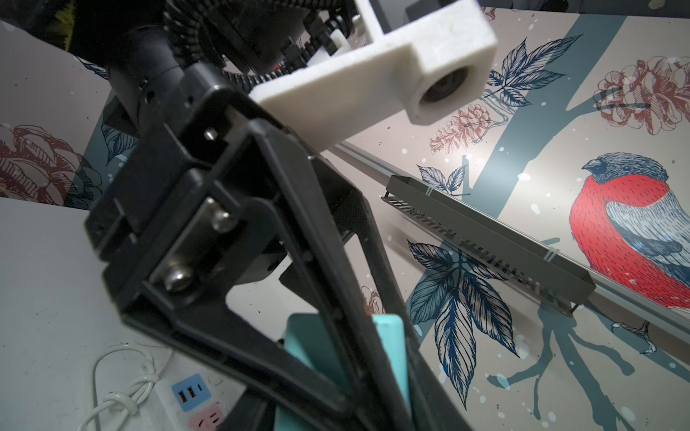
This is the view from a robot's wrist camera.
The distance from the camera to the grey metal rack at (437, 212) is 50 centimetres.
